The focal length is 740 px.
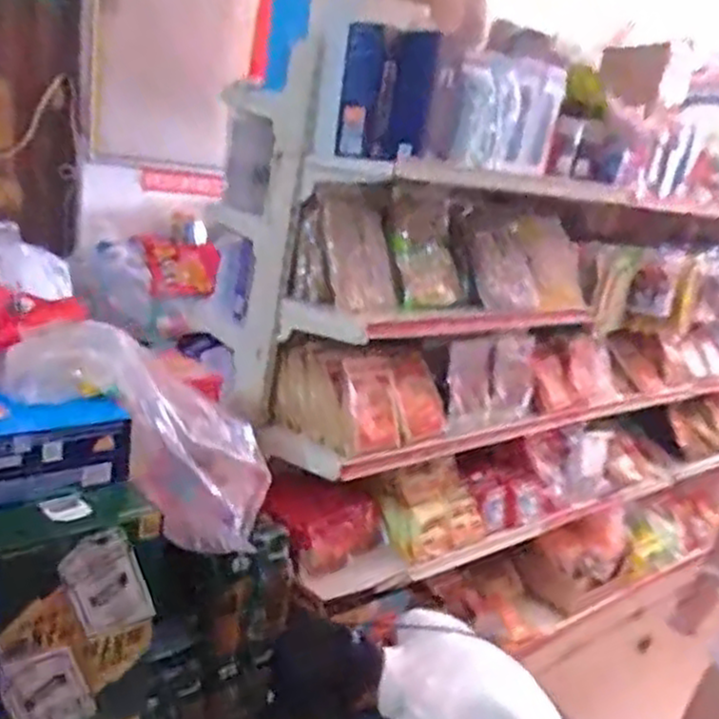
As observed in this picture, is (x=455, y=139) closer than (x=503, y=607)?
Yes

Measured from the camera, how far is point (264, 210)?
1.932 meters

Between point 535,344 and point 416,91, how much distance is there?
842mm

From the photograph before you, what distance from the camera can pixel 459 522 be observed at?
201.8 centimetres

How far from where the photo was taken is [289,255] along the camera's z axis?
1.739m

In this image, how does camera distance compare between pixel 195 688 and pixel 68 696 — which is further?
pixel 195 688

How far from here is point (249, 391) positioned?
6.072 ft

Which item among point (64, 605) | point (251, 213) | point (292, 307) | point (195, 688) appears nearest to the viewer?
point (64, 605)

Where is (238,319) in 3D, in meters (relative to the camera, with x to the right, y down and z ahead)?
(-0.339, -0.110, 2.083)

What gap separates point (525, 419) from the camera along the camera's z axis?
7.064ft

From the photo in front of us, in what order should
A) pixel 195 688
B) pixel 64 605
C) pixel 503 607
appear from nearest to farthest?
pixel 64 605 → pixel 195 688 → pixel 503 607

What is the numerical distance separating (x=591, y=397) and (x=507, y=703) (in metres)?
1.147

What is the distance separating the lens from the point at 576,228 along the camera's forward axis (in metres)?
2.550

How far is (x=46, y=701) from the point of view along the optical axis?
109.9cm

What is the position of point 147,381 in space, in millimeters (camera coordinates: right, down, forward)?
(-373, 39, 1294)

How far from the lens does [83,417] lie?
1.166 m

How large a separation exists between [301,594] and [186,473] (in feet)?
1.674

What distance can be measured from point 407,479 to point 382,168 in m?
0.822

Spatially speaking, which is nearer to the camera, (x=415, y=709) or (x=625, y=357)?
(x=415, y=709)

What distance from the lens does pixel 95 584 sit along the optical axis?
1.101 m

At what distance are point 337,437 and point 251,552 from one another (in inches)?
18.27

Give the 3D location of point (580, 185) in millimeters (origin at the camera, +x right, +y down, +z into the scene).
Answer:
(599, -466, 2139)

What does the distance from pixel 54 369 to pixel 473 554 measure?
1209 millimetres
